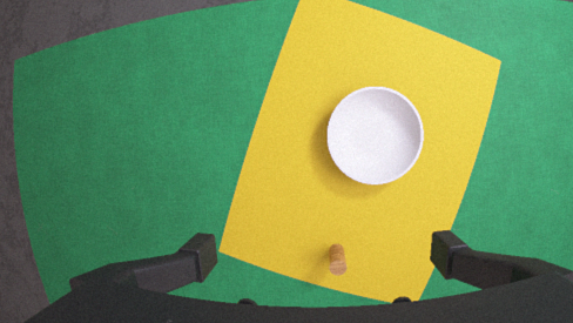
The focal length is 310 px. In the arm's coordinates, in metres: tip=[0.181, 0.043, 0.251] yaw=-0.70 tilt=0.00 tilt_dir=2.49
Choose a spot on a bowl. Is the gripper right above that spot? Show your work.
Bowl: at (375, 135)
Going straight down, the gripper lands at: (323, 162)
Error right in the image ≈ 0.072 m
Error up in the image ≈ 0.037 m
Image right, in the arm's axes = (cos(yaw), sin(yaw)) = (cos(-0.70), sin(-0.70)) = (0.765, -0.644)
Image up, in the arm's axes = (-sin(yaw), cos(yaw)) = (0.644, 0.765)
Move = error right × image right + error up × image up = 0.072 × (0.765, -0.644) + 0.037 × (0.644, 0.765) = (0.079, -0.018) m
Target = tip + move = (0.181, 0.043) + (0.079, -0.018) = (0.260, 0.025) m
Length of the move = √(0.079² + (-0.018)²) = 0.081 m
Lined up (within 0.02 m)? 0.081 ≥ 0.02, so no
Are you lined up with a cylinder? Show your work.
Cylinder: at (337, 260)
Going straight down, the gripper lands at: (323, 162)
Error right in the image ≈ 0.017 m
Error up in the image ≈ -0.122 m
Image right, in the arm's axes = (cos(yaw), sin(yaw)) = (cos(-0.70), sin(-0.70)) = (0.765, -0.644)
Image up, in the arm's axes = (-sin(yaw), cos(yaw)) = (0.644, 0.765)
Move = error right × image right + error up × image up = 0.017 × (0.765, -0.644) + (-0.122) × (0.644, 0.765) = (-0.066, -0.104) m
Target = tip + move = (0.181, 0.043) + (-0.066, -0.104) = (0.115, -0.061) m
Length of the move = √((-0.066)² + (-0.104)²) = 0.123 m
Lined up (within 0.02 m)? 0.123 ≥ 0.02, so no
